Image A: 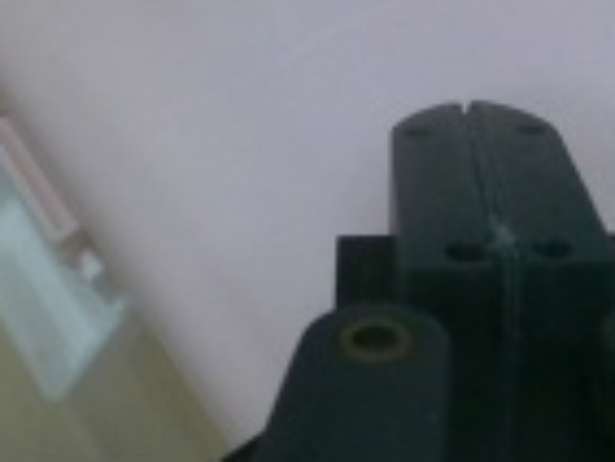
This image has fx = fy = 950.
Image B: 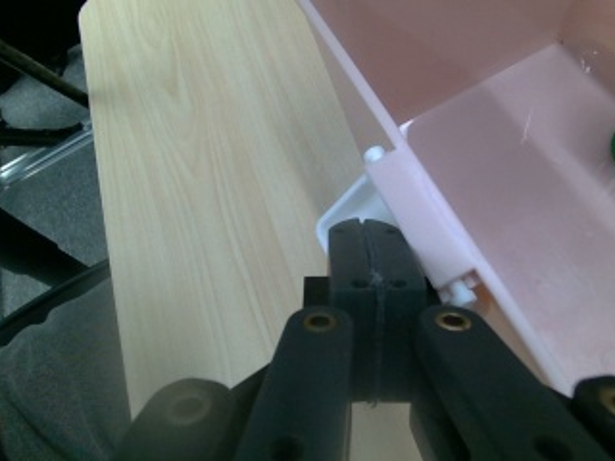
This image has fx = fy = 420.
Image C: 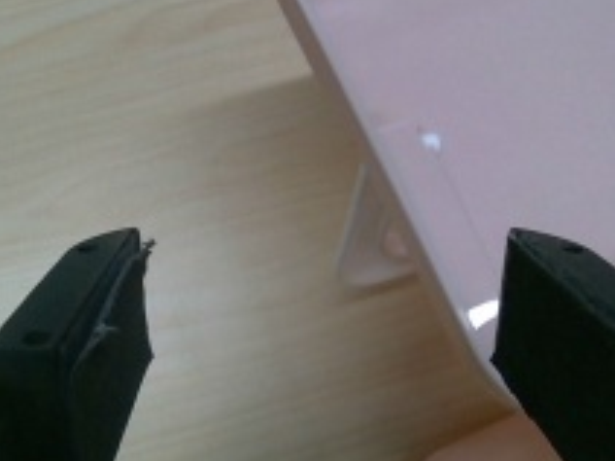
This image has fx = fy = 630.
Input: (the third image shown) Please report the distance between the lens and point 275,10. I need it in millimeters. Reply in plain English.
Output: The scene depth at point 275,10 is 282 mm.
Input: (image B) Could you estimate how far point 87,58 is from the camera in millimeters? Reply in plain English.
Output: The estimated depth of point 87,58 from the camera is 365 mm.
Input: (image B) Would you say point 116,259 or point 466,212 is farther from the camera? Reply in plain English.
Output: Between point 466,212 and point 116,259, the one that lies farther from the camera is point 116,259.
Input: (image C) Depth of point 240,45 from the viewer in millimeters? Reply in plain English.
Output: From the lens, point 240,45 is about 274 mm away.
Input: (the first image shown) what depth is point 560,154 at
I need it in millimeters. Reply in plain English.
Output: The camera is separated from point 560,154 by 88 mm.
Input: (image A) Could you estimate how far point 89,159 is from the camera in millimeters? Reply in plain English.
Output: The range from the camera to point 89,159 is 116 mm.
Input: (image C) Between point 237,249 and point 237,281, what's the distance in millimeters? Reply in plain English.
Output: The 3D distance between point 237,249 and point 237,281 comes to 13 mm.
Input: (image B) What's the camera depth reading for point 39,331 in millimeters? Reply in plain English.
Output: Point 39,331 is at a depth of 344 mm.
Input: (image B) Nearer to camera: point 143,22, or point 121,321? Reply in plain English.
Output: Comparing point 143,22 with point 121,321, the nearer to the camera is point 121,321.
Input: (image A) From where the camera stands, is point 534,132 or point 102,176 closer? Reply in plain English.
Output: Weighing point 534,132 against point 102,176 for camera distance, the nearer is point 534,132.
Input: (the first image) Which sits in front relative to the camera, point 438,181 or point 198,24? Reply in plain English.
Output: Measured from the camera, the closer of point 438,181 and point 198,24 is point 438,181.
